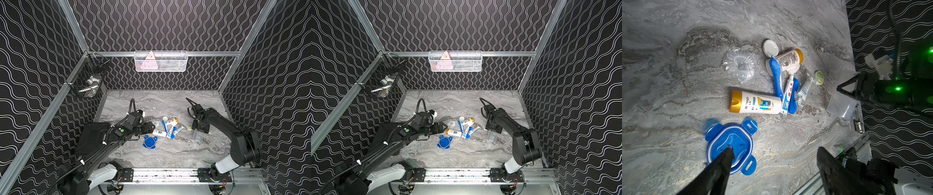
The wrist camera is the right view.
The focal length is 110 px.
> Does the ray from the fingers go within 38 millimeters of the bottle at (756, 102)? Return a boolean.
false
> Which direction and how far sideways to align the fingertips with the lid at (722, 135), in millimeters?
left by 100
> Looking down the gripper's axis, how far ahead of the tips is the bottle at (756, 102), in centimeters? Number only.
14.0
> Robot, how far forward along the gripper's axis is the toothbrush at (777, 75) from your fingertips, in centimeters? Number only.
19.0
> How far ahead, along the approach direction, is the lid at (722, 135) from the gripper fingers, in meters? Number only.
0.089
